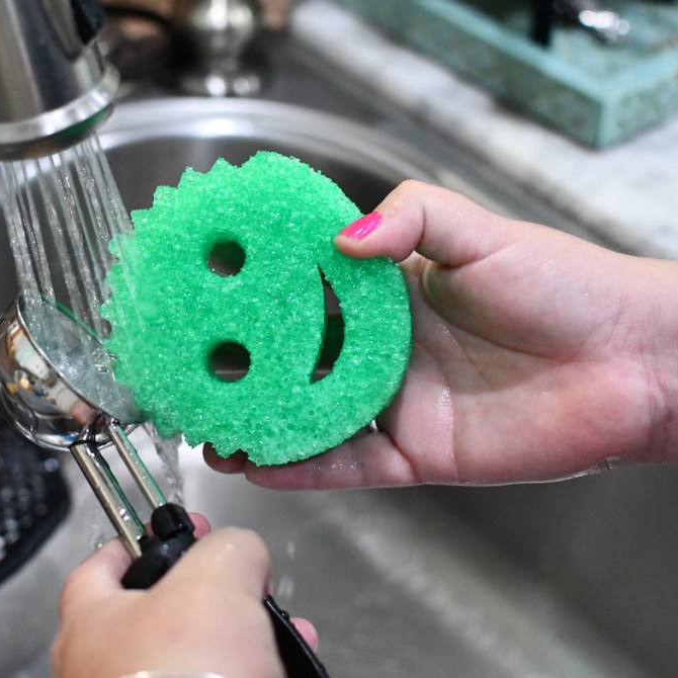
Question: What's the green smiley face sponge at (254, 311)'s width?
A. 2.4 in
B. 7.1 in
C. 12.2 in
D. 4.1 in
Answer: D

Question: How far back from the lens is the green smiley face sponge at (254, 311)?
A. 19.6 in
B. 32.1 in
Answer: A

